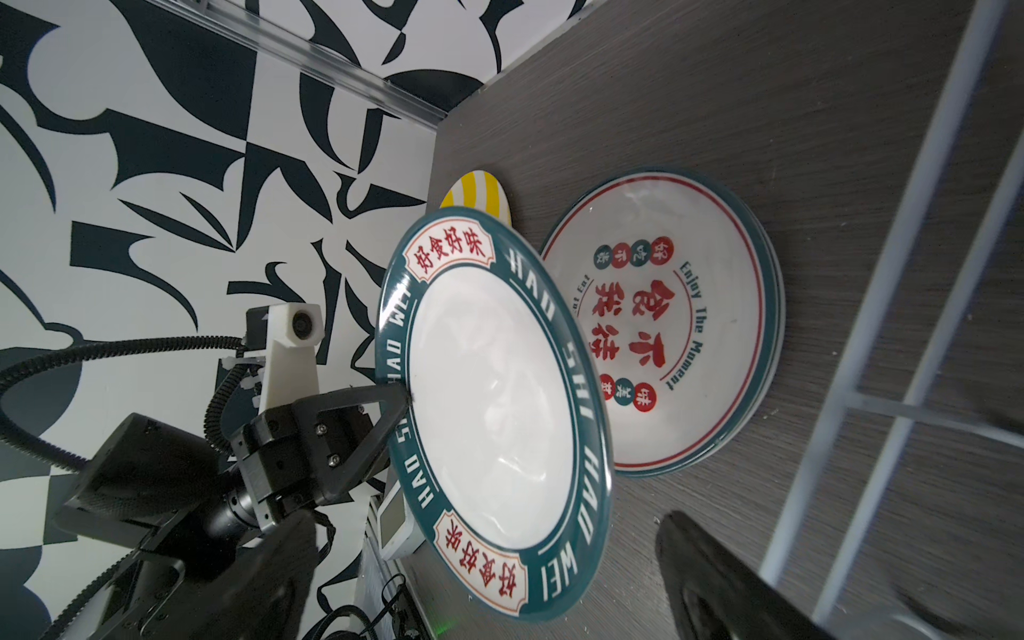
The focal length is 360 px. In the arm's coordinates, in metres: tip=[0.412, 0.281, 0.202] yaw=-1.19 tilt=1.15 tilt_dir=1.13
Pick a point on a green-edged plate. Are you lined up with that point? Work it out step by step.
Green-edged plate: at (493, 409)
Spot straight below the gripper: (512, 530)
Offset right in the image ≈ -0.073 m
Offset up in the image ≈ 0.033 m
Image right, in the arm's axes = (cos(yaw), sin(yaw)) = (cos(-1.19), sin(-1.19)) = (0.372, -0.928)
Image up, in the arm's axes = (-sin(yaw), cos(yaw)) = (0.928, 0.372)
Move = offset right · image right + offset up · image up = -0.073 · (0.372, -0.928) + 0.033 · (0.928, 0.372) = (0.003, 0.080) m
Target = tip + move = (0.412, 0.281) + (0.003, 0.080) = (0.415, 0.361) m
Length of the move = √(0.003² + 0.080²) = 0.080 m
Lined up (within 0.02 m)? 0.080 ≥ 0.02, so no
